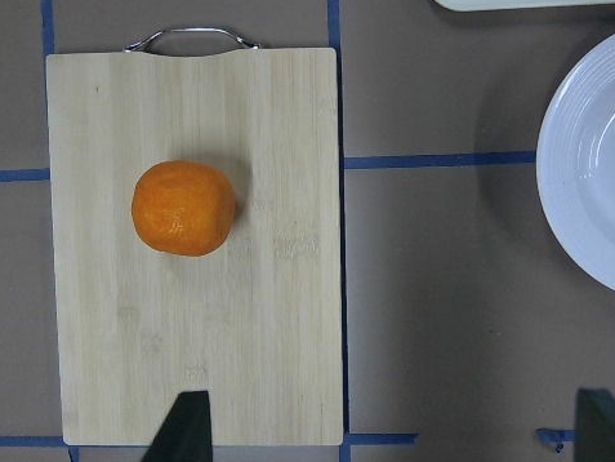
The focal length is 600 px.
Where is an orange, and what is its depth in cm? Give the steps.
Pixel: (185, 198)
Endpoints: (132, 197), (234, 217)
Size in the image = √((234 − 132)² + (217 − 197)²) = 104 px
True size ≈ 7.5 cm
Distance from the camera = focal length × true size / size in the image = 600 × 7.5 / 104 = 43.3 cm
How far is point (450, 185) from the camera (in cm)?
49.8
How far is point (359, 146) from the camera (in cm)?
49.8
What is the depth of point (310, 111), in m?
0.484
